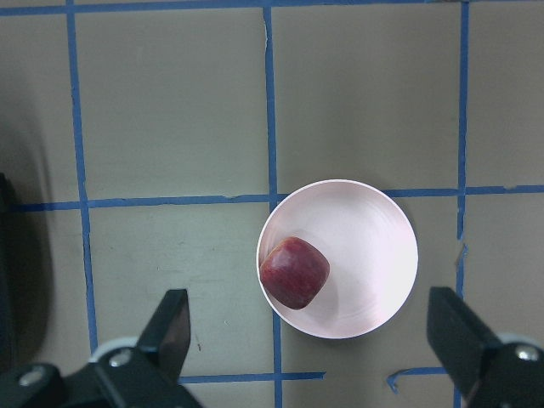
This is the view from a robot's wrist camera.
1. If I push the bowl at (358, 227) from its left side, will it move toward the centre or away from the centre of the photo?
Away from the centre.
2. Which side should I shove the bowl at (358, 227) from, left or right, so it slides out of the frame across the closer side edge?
Left.
